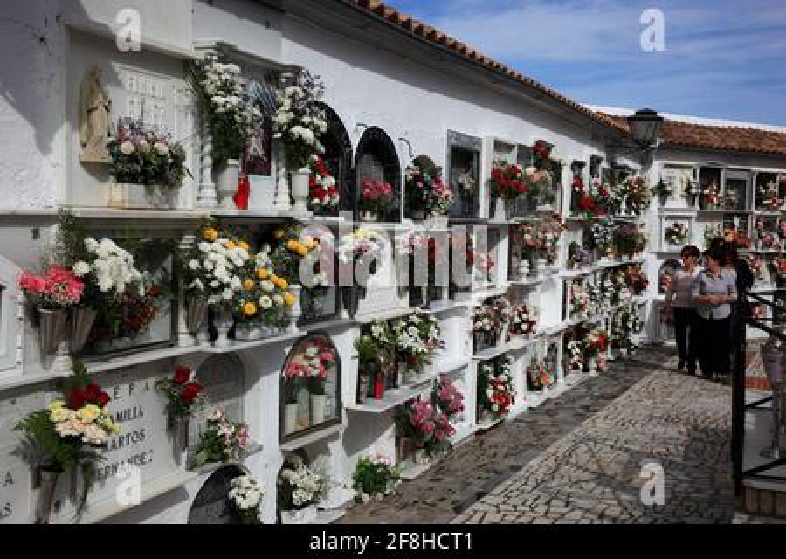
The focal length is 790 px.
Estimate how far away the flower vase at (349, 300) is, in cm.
689.8
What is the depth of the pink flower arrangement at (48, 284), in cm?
383.4
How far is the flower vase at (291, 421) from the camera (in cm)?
613.1
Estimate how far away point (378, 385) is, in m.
7.13
